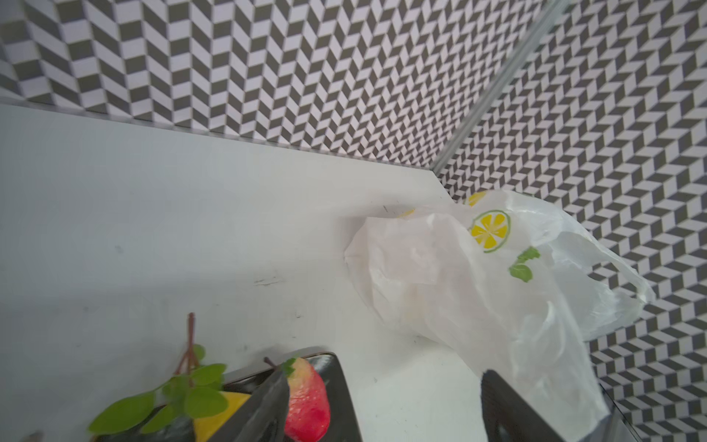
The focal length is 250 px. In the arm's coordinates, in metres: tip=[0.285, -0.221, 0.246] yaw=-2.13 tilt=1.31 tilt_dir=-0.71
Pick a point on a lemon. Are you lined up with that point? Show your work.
Lemon: at (489, 231)
Where the gripper would land if lowered straight down: below the picture
Offset right in the picture: about 0.185 m
Offset up in the picture: about 0.203 m
Picture right, in the arm's axes = (cos(yaw), sin(yaw)) = (cos(-2.13), sin(-2.13)) = (-0.531, -0.848)
Picture up, in the arm's axes = (-sin(yaw), cos(yaw)) = (0.848, -0.531)
Move = offset right * picture right + offset up * picture up = 0.185 * (-0.531, -0.848) + 0.203 * (0.848, -0.531) = (0.074, -0.265) m
Goal = tip + move = (0.285, -0.221) + (0.074, -0.265) = (0.359, -0.486) m
Distance to move = sqrt(0.074^2 + (-0.265)^2) = 0.275 m
Lined up (within 0.02 m)? 0.275 >= 0.02, so no
